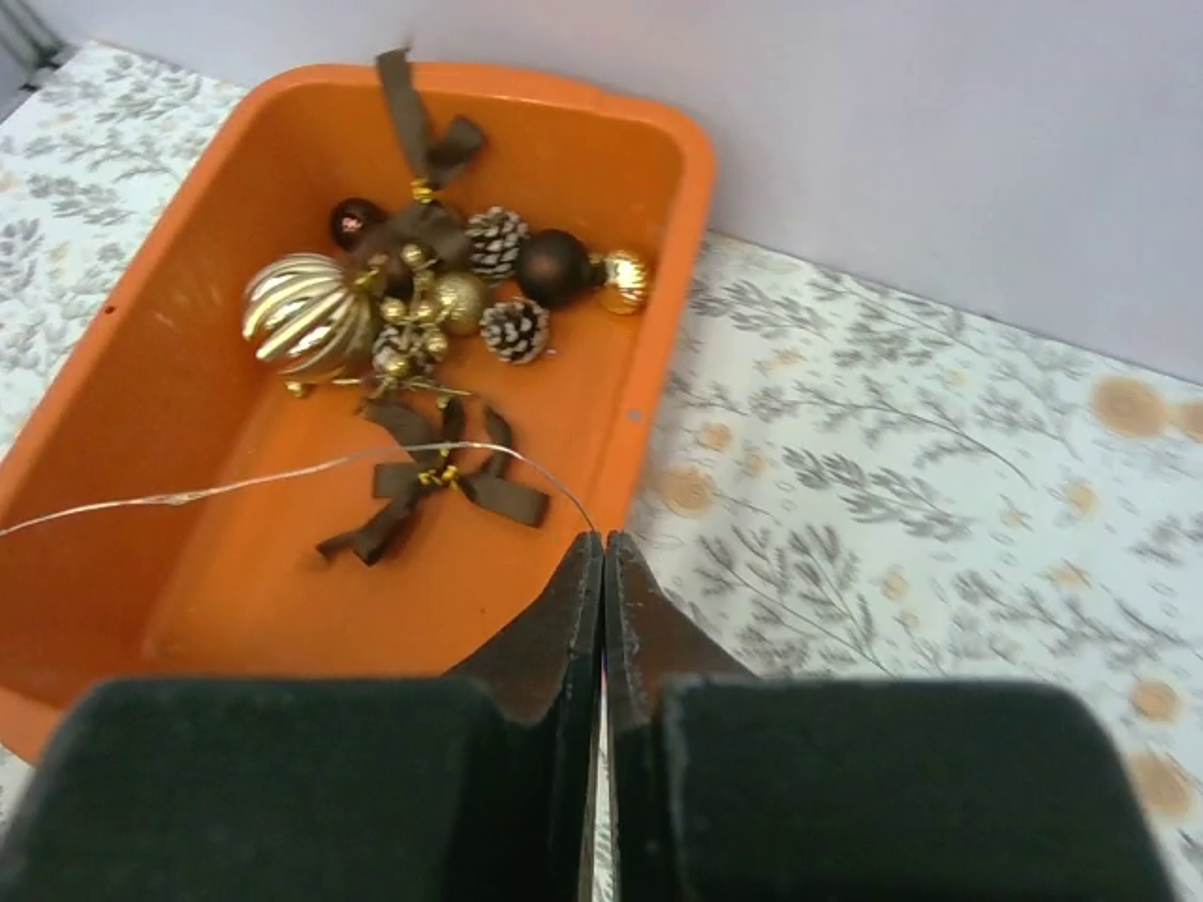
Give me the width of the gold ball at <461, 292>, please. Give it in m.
about 0.028m

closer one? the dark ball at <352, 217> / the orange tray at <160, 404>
the orange tray

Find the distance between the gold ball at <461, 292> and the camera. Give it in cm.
about 43.6cm

